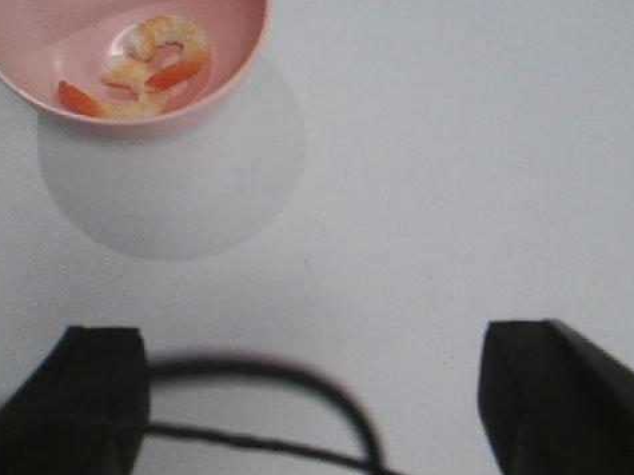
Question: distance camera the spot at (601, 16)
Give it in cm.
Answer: 40

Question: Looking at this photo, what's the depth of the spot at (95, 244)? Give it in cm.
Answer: 32

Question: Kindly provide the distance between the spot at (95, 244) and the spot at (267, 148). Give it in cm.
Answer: 10

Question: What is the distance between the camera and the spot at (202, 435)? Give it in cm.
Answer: 30

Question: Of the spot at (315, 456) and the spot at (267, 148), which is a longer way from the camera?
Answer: spot at (267, 148)

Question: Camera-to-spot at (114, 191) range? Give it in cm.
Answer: 33

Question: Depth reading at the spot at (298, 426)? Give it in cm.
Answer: 30

